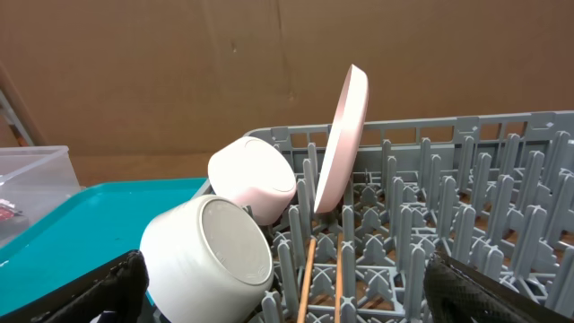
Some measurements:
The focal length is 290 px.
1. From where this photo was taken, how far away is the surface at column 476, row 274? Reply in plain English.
By my estimate, the surface at column 476, row 274 is 75 mm from the camera.
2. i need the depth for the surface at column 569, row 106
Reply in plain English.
Measured from the camera, the surface at column 569, row 106 is 490 mm away.
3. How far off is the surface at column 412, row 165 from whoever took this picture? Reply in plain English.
The surface at column 412, row 165 lies at roughly 456 mm from the camera.
